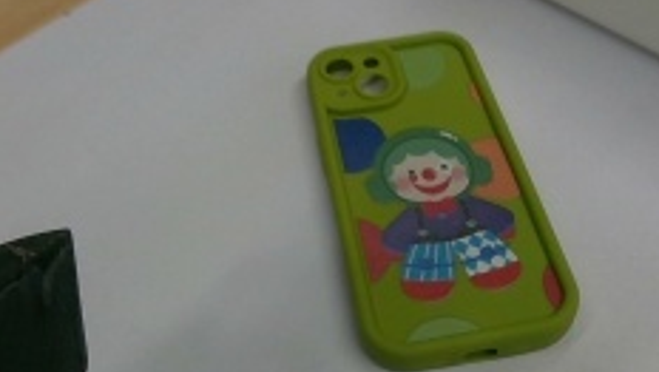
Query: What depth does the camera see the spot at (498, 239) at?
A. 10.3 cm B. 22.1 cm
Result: B. 22.1 cm
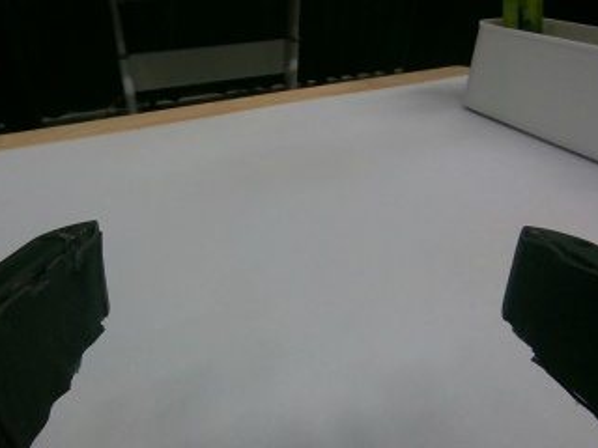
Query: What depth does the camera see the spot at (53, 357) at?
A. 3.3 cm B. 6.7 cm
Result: B. 6.7 cm
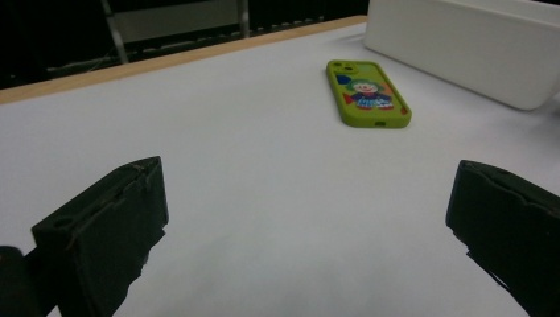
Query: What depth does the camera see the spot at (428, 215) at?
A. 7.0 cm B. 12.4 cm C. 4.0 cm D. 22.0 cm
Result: D. 22.0 cm
